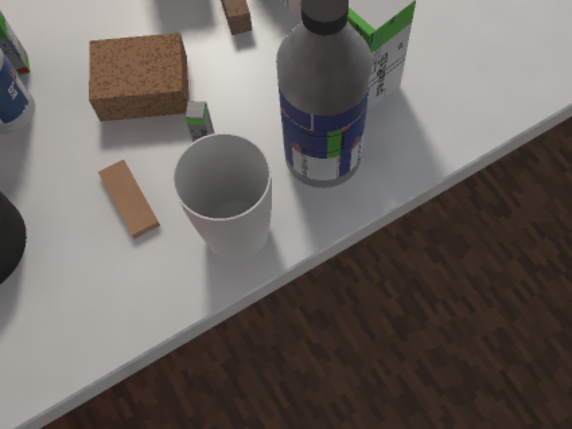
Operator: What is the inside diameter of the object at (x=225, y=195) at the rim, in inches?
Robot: Roughly 2.6 inches.
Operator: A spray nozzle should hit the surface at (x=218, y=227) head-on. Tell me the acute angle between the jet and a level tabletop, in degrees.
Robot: Roughly 2 deg.
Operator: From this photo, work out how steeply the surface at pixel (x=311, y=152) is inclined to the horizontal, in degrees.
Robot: Roughly 90 deg.
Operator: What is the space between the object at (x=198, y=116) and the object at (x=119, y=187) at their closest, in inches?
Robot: Roughly 2.3 inches.
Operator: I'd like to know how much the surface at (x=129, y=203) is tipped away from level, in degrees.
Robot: Roughly 0 deg.
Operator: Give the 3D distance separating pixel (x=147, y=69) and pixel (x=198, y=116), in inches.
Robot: Roughly 3.1 inches.
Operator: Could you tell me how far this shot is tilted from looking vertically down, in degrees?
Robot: Roughly 24 deg.
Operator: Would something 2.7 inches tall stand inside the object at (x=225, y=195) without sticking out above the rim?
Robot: Yes.
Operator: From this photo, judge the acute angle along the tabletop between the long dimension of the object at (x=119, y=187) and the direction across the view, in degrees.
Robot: Roughly 60 deg.
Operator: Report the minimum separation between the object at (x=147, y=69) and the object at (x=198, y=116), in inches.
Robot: Roughly 0.9 inches.
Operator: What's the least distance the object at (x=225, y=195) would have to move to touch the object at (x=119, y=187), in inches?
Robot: Roughly 1.4 inches.
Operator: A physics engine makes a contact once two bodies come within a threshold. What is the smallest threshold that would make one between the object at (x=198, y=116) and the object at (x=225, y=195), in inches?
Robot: Roughly 1.9 inches.
